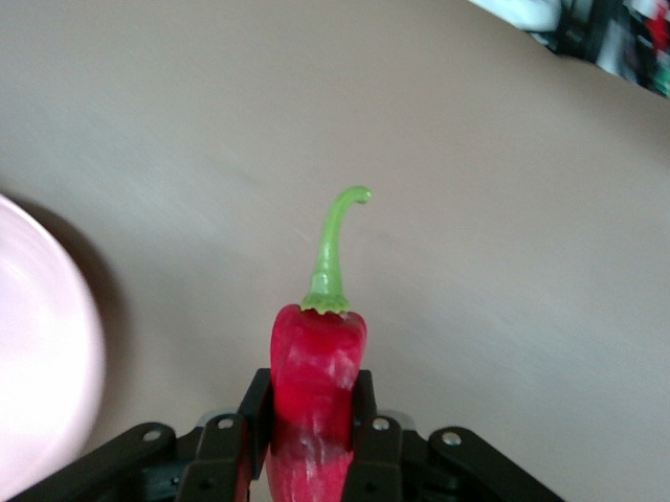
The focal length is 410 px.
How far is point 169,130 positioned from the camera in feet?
0.832

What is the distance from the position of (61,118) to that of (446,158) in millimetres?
245

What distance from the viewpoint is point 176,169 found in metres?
0.254

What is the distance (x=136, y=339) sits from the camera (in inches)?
9.92

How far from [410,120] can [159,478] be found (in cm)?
24.1

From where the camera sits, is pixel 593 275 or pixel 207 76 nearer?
pixel 207 76

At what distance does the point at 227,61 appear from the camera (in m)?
0.257

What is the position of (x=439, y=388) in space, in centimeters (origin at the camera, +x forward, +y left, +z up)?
(27.2, -6.8, -9.0)

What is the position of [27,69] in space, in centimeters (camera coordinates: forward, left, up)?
(24.5, 18.9, 11.3)

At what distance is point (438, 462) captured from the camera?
105mm

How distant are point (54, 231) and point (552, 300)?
1.074 ft

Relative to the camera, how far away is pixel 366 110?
26.7cm

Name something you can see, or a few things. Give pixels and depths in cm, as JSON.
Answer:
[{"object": "red chili pepper", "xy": [315, 397], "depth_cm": 13.3}]

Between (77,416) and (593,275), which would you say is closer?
(77,416)

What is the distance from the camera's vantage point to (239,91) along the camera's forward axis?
25.8 centimetres

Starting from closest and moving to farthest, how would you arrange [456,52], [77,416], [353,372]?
[353,372] < [77,416] < [456,52]

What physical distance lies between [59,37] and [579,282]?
0.375m

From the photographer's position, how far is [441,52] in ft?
0.891
